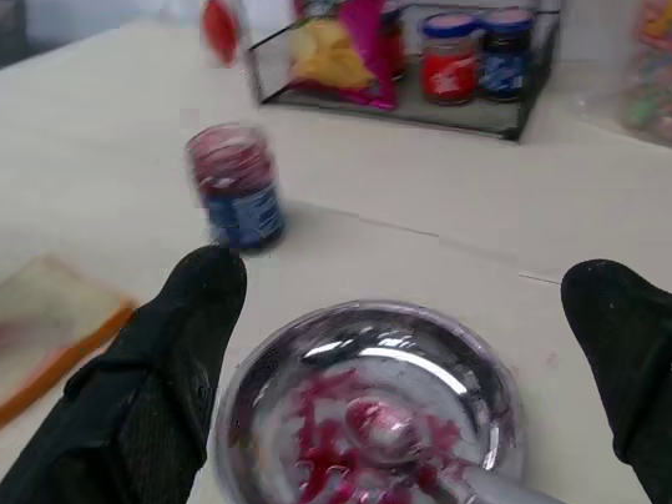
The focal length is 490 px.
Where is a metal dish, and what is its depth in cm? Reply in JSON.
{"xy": [404, 353], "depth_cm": 26.5}
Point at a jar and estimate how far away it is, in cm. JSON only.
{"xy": [449, 74], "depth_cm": 50.2}
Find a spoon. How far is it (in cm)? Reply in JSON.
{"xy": [382, 428], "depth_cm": 23.7}
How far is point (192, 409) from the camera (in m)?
0.075
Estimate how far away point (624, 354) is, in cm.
8.0
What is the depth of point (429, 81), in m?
0.517
